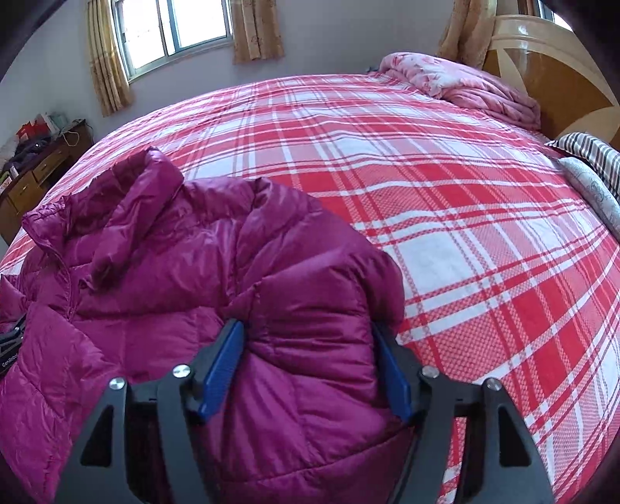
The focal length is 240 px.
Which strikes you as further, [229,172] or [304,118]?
[304,118]

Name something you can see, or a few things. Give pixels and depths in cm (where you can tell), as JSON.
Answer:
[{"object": "jacket", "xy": [155, 247], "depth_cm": 12.8}, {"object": "headboard", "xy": [550, 66]}, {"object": "pink floral quilt", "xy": [457, 86]}, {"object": "sheet", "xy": [465, 217], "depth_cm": 16.0}]

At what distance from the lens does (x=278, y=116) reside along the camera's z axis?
13.38 inches

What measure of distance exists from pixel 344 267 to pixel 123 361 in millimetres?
124

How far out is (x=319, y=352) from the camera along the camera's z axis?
0.298ft

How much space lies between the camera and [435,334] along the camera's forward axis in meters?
0.107

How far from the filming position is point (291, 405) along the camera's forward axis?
81 millimetres

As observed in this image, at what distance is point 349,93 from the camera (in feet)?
1.512

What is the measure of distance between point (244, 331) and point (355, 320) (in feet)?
0.169

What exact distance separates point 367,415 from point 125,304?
138 mm

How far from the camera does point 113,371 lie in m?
0.087

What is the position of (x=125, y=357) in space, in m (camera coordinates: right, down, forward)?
(-0.095, 0.050, 0.093)

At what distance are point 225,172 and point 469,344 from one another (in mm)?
253

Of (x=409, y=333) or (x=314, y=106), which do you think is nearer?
(x=409, y=333)

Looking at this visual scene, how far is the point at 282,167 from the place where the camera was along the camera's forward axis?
0.717 ft

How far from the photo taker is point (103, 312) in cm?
10.7

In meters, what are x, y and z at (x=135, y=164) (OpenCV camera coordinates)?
(-0.153, -0.091, 0.162)

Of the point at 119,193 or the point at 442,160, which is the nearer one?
the point at 119,193
